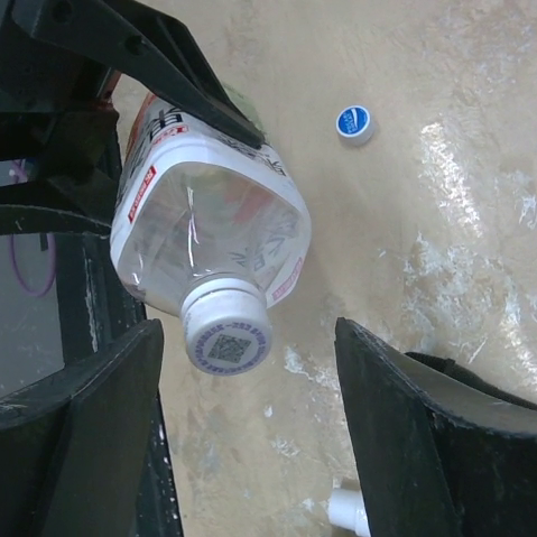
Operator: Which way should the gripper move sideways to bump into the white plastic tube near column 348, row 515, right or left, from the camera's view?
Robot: right
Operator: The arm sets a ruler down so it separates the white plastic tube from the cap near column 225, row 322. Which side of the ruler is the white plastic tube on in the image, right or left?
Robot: right
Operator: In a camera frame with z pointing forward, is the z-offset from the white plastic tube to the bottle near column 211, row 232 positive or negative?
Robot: negative
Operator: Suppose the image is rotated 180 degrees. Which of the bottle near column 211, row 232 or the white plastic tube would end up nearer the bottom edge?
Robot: the bottle
